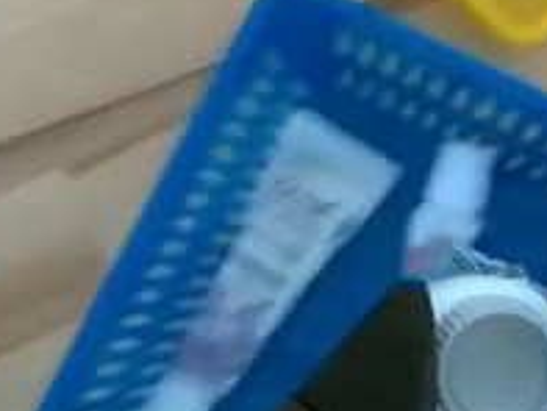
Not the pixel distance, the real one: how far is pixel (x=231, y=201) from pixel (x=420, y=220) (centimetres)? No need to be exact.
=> 5 cm
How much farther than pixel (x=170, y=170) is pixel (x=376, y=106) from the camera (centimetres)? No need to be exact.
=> 4 cm
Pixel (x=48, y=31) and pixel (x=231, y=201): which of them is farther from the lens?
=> Pixel (x=48, y=31)
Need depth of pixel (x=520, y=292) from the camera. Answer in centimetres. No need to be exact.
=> 10 cm
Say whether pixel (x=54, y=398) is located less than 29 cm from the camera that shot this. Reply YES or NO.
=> YES
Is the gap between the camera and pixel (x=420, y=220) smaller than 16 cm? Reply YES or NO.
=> NO
